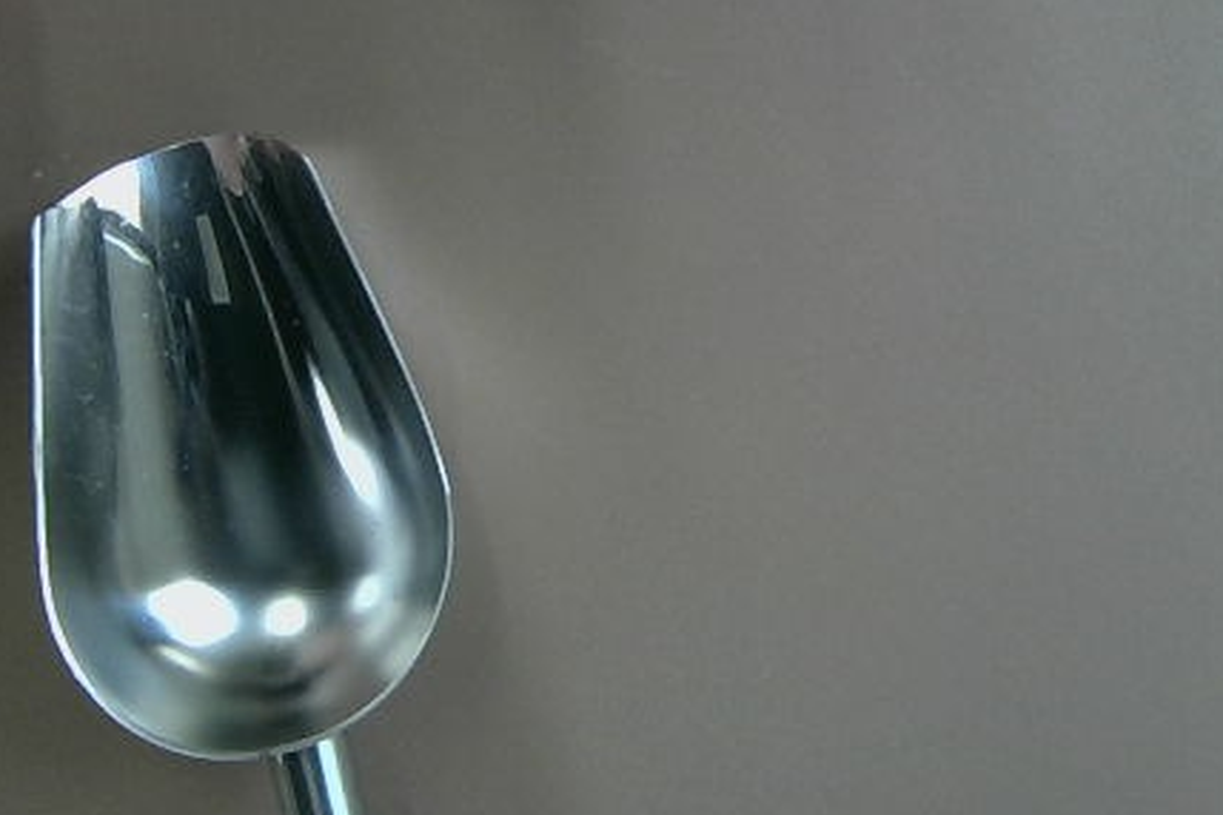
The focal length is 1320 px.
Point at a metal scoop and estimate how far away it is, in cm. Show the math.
Pixel: (246, 508)
Edge pixels: (41, 544), (449, 544)
Apparent size = 449 − 41 = 408 px
Actual size ≈ 9.6 cm
Depth = focal length × actual size ÷ apparent size = 1320 × 9.6 ÷ 408 = 31.1 cm
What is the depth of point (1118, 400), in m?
0.35
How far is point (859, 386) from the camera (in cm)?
34.6
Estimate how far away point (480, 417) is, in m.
0.34
